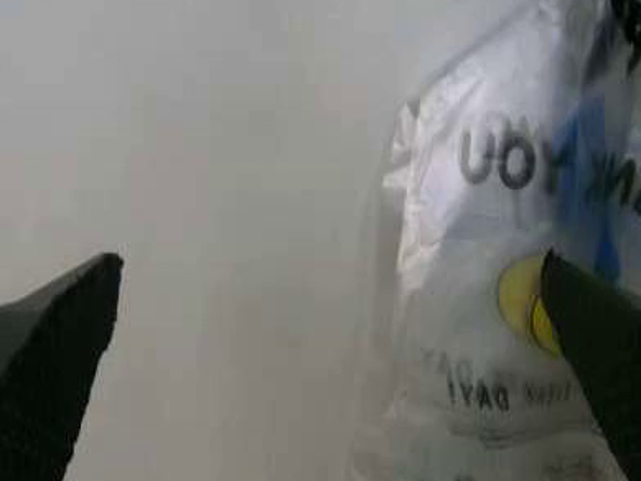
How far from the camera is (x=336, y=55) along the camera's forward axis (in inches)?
17.83

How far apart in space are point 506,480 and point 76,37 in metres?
0.455

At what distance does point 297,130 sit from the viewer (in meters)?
0.464

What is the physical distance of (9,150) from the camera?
1.515 ft

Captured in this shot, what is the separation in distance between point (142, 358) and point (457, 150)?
12.52 inches

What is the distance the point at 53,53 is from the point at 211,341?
23.5cm

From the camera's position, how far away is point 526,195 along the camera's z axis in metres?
0.423

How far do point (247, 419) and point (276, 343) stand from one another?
67mm

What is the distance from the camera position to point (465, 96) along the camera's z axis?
16.99 inches

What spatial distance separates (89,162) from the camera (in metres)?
0.466

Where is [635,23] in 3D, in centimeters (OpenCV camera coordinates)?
(23.5, -12.1, 41.9)

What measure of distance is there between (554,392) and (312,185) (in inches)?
9.61

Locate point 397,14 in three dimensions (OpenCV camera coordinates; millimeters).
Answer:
(63, -138, 448)

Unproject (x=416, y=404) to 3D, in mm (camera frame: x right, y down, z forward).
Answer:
(78, 101, 439)

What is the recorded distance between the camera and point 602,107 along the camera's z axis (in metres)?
0.427

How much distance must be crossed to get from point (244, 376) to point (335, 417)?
3.66 inches

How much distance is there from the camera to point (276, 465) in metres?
0.526

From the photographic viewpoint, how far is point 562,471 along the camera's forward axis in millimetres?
482
